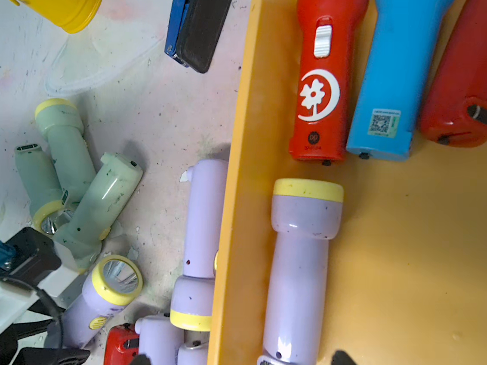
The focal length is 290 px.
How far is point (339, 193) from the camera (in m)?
0.179
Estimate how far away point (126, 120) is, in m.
0.331
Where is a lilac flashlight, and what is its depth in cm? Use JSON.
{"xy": [307, 203], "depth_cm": 17.6}
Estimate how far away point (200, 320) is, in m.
0.207
